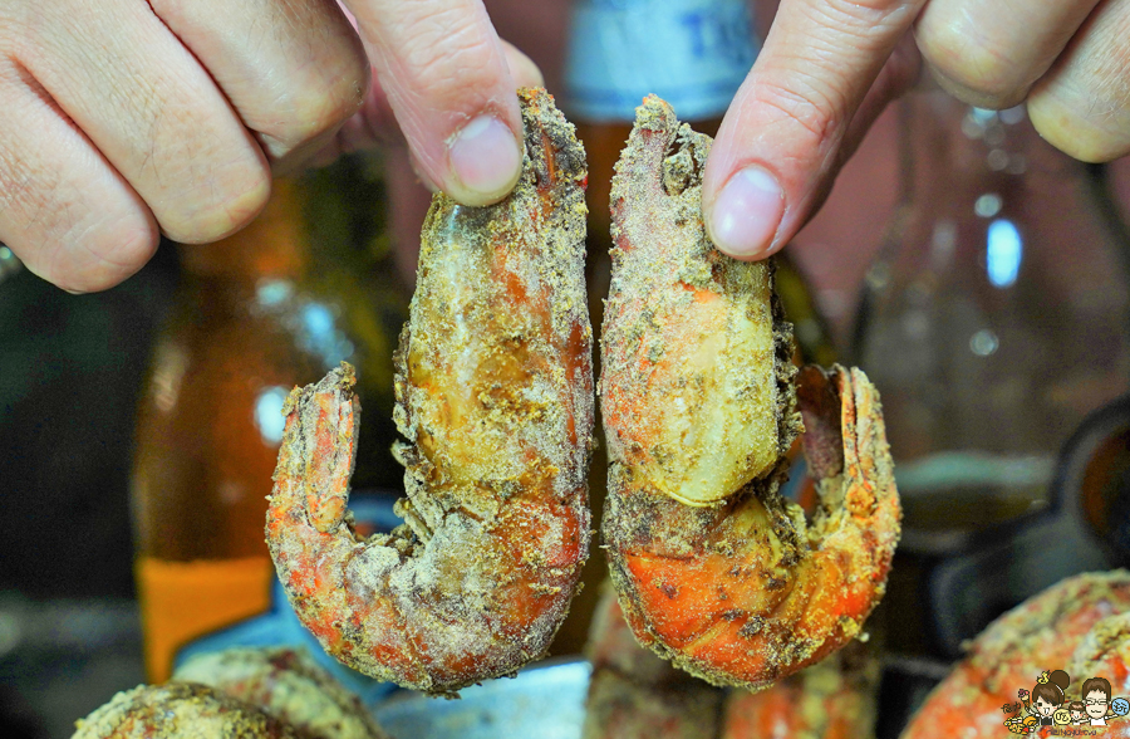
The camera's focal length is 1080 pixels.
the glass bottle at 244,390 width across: 7.0 centimeters
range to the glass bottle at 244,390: 27.8 centimeters
